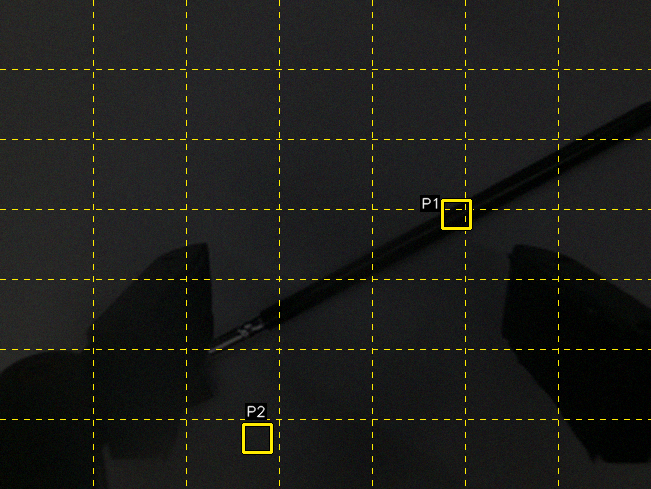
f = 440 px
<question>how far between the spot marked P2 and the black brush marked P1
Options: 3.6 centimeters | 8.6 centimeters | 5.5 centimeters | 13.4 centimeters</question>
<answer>8.6 centimeters</answer>
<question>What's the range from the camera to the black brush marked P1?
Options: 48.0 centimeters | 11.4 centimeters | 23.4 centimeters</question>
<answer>11.4 centimeters</answer>
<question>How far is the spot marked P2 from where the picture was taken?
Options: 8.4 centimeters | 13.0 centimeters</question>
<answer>13.0 centimeters</answer>
